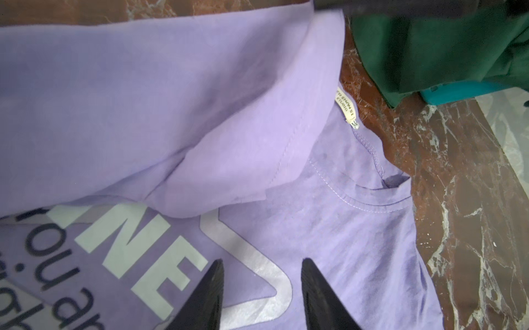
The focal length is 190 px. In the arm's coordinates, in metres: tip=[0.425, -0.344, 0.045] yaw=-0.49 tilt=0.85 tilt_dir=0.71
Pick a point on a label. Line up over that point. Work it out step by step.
Label: at (342, 100)
Where the gripper would land: (244, 262)
Error right in the picture: about 0.096 m
Error up in the picture: about 0.136 m
Picture right, in the arm's axes = (cos(yaw), sin(yaw)) = (cos(-0.49), sin(-0.49)) = (0.882, -0.471)
Picture up, in the arm's axes = (-sin(yaw), cos(yaw)) = (0.471, 0.882)
Move = error right * picture right + error up * picture up = 0.096 * (0.882, -0.471) + 0.136 * (0.471, 0.882) = (0.149, 0.075) m
Goal = tip + move = (0.425, -0.344) + (0.149, 0.075) = (0.574, -0.269) m
Distance to move = sqrt(0.149^2 + 0.075^2) = 0.167 m
Lined up already (within 0.02 m)? 0.167 >= 0.02, so no
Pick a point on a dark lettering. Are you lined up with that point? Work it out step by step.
Dark lettering: at (50, 283)
Where the gripper would land: (244, 262)
Error right in the picture: about -0.093 m
Error up in the picture: about -0.002 m
Picture right, in the arm's axes = (cos(yaw), sin(yaw)) = (cos(-0.49), sin(-0.49)) = (0.882, -0.471)
Picture up, in the arm's axes = (-sin(yaw), cos(yaw)) = (0.471, 0.882)
Move = error right * picture right + error up * picture up = -0.093 * (0.882, -0.471) + (-0.002) * (0.471, 0.882) = (-0.083, 0.042) m
Goal = tip + move = (0.425, -0.344) + (-0.083, 0.042) = (0.342, -0.302) m
Distance to move = sqrt((-0.083)^2 + 0.042^2) = 0.093 m
Lined up (within 0.02 m)? 0.093 >= 0.02, so no
